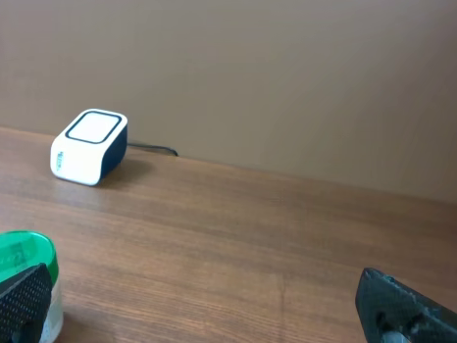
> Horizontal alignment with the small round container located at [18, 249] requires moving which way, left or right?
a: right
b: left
b
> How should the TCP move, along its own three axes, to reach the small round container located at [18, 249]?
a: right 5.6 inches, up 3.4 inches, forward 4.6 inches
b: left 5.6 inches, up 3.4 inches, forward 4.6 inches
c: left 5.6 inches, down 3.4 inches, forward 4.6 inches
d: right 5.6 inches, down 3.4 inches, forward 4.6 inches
c
